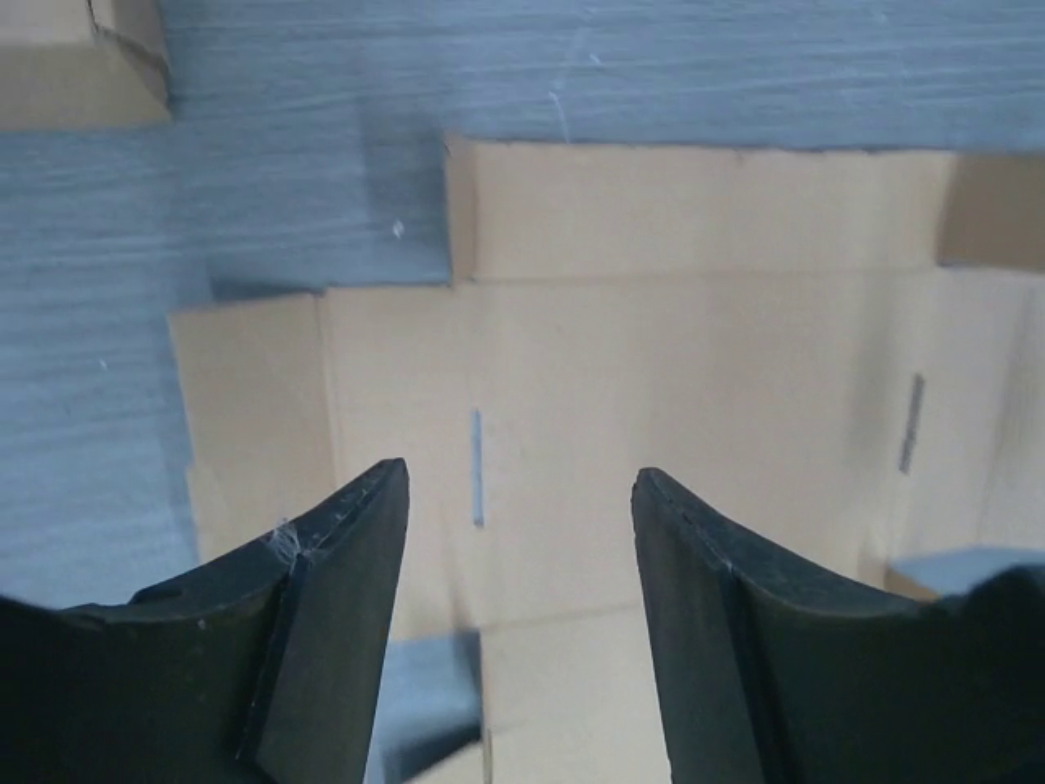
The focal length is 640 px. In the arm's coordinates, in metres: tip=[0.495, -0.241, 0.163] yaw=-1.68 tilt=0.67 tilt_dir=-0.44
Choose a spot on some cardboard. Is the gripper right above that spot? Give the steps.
Cardboard: at (82, 61)
Going straight down, the gripper lands at: (434, 351)
Gap right in the picture ≈ -0.111 m
Gap up in the picture ≈ 0.101 m
Picture right, in the arm's axes = (cos(yaw), sin(yaw)) = (cos(-1.68), sin(-1.68)) = (-0.109, -0.994)
Picture up, in the arm's axes = (-sin(yaw), cos(yaw)) = (0.994, -0.109)
Move = gap right × picture right + gap up × picture up = -0.111 × (-0.109, -0.994) + 0.101 × (0.994, -0.109) = (0.112, 0.099) m
Goal = tip + move = (0.495, -0.241) + (0.112, 0.099) = (0.607, -0.142) m
Distance to move = √(0.112² + 0.099²) = 0.149 m
Lined up (within 0.02 m)? 0.149 ≥ 0.02, so no
